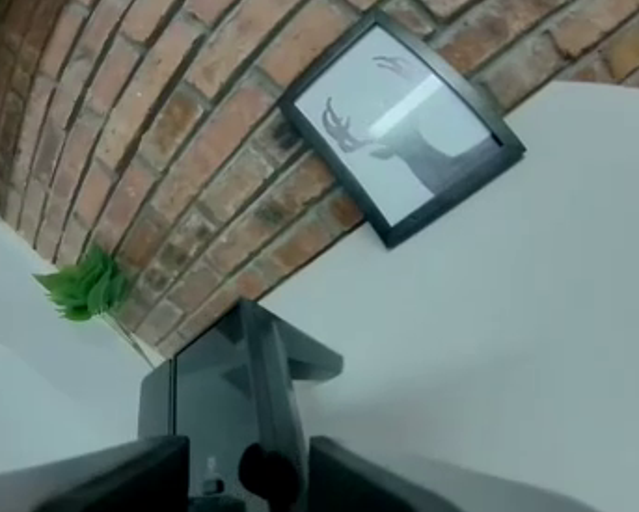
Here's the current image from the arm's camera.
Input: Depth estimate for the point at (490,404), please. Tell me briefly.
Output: The point at (490,404) has a depth from the camera of 0.127 meters.
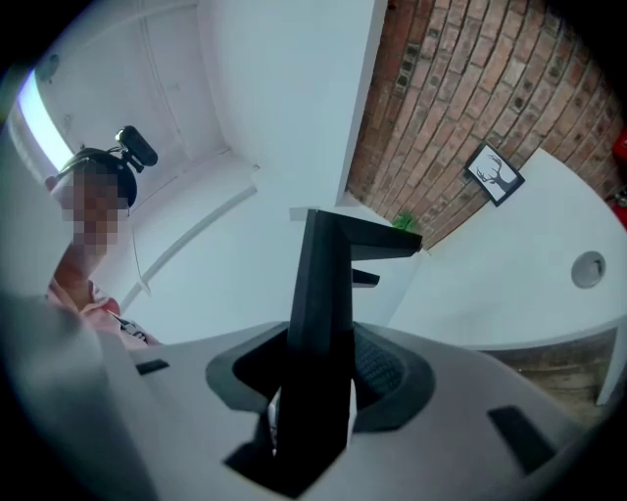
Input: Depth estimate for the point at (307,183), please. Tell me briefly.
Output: The point at (307,183) has a depth from the camera of 0.985 meters.
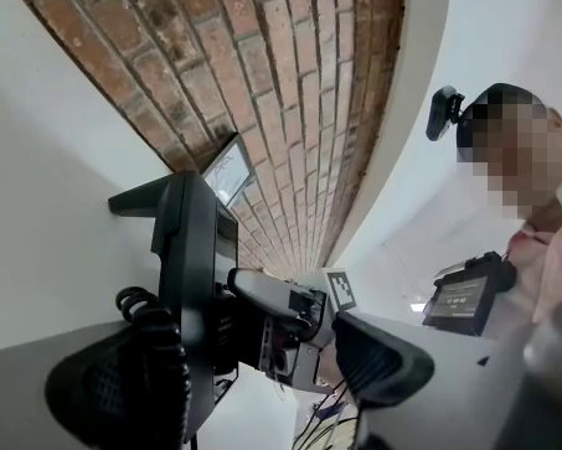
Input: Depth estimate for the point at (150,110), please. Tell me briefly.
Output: The point at (150,110) has a depth from the camera of 0.252 meters.
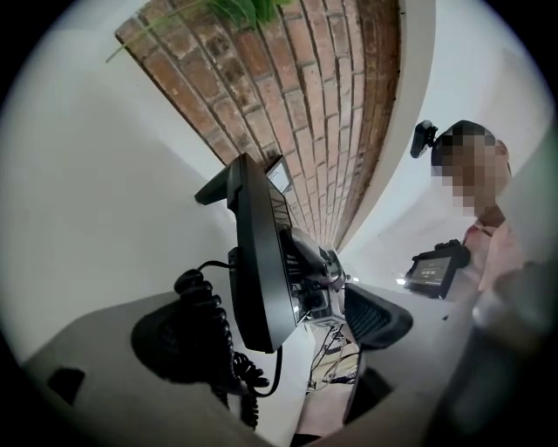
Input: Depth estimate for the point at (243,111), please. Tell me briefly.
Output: The point at (243,111) has a depth from the camera of 0.263 meters.
